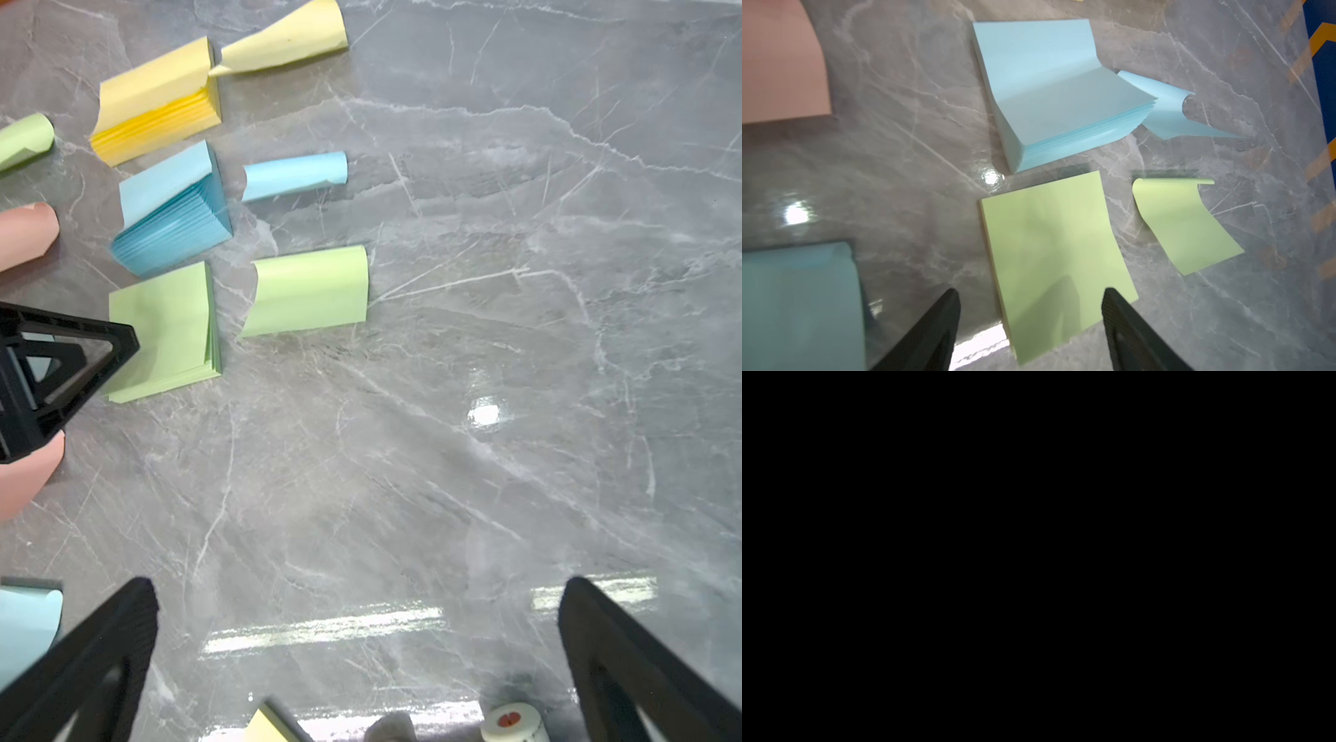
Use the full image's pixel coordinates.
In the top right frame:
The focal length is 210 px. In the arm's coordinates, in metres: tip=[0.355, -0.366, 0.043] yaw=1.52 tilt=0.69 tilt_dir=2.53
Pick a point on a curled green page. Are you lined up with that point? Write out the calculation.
Curled green page: at (1182, 224)
Spot straight below the gripper: (1023, 289)
Gap right in the picture: about 0.127 m
Gap up in the picture: about 0.025 m
Picture right, in the arm's axes = (cos(yaw), sin(yaw)) = (cos(1.52), sin(1.52)) = (0.051, 0.999)
Picture up, in the arm's axes = (-sin(yaw), cos(yaw)) = (-0.999, 0.051)
Move = gap right * picture right + gap up * picture up = 0.127 * (0.051, 0.999) + 0.025 * (-0.999, 0.051) = (-0.018, 0.128) m
Goal = tip + move = (0.355, -0.366) + (-0.018, 0.128) = (0.337, -0.238) m
Length of the move = sqrt((-0.018)^2 + 0.128^2) = 0.129 m
Lined up (within 0.02 m)? 0.129 >= 0.02, so no
